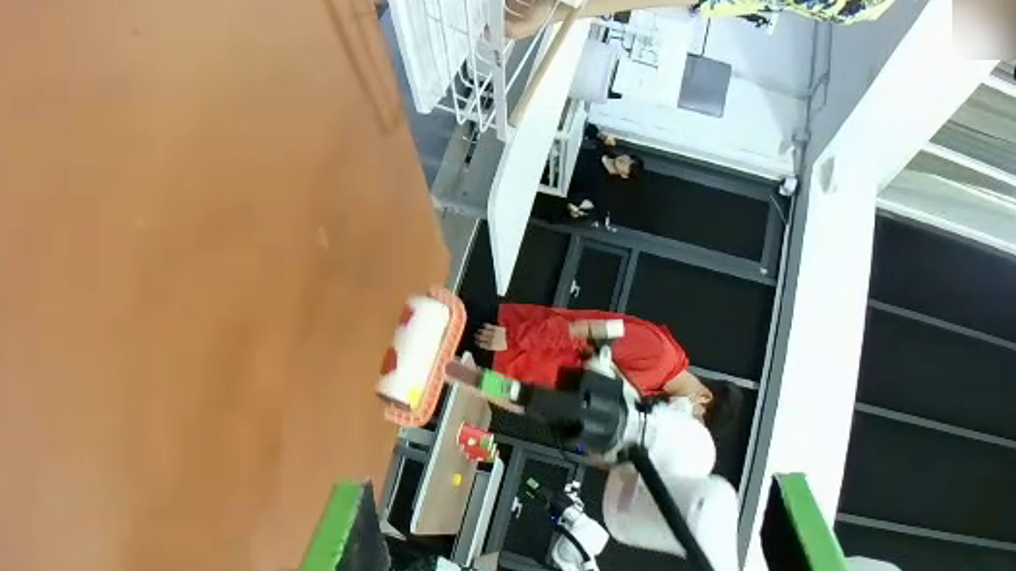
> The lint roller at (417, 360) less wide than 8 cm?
Yes
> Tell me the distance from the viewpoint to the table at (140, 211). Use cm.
38.3
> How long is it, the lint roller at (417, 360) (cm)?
14.0
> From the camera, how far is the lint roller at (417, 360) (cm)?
65.4
